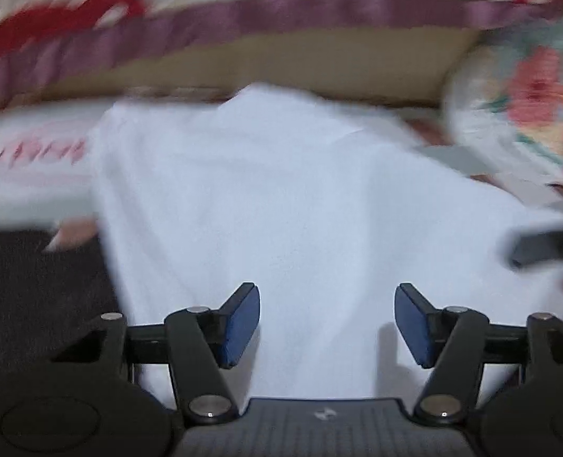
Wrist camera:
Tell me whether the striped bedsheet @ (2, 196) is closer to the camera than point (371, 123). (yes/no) yes
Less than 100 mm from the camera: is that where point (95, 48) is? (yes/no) no
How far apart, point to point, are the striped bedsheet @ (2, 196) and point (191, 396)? approximately 27.4 cm
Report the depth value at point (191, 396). approximately 6.7 cm
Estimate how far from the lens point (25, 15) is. approximately 26.5 cm
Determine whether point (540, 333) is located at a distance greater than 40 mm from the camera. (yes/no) yes
